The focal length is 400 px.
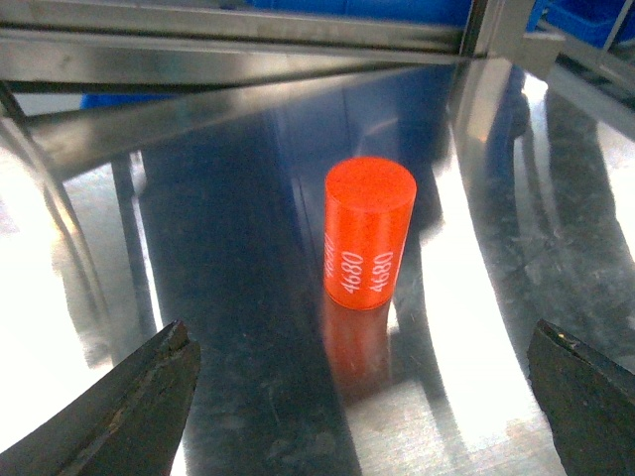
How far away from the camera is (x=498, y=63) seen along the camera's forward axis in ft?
1.87

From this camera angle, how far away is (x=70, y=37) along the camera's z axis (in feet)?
1.40

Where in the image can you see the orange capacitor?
(369, 235)

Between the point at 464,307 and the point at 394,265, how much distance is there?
0.07 meters

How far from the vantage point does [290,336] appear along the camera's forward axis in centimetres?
24.4

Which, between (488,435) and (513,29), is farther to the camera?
(513,29)

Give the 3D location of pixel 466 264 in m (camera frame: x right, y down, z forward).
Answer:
(0.104, 0.013, 0.293)

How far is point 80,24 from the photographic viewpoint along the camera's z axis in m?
0.43

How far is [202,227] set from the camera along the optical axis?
12.43 inches

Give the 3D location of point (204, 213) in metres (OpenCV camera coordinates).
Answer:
(-0.099, -0.027, 0.329)

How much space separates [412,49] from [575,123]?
23.8cm

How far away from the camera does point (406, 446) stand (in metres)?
0.20

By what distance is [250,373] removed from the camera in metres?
0.23

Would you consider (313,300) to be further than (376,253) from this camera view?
Yes

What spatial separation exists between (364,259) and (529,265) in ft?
0.49

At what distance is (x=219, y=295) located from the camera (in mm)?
266

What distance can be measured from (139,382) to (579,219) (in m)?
0.36

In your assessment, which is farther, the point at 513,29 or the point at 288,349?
the point at 513,29
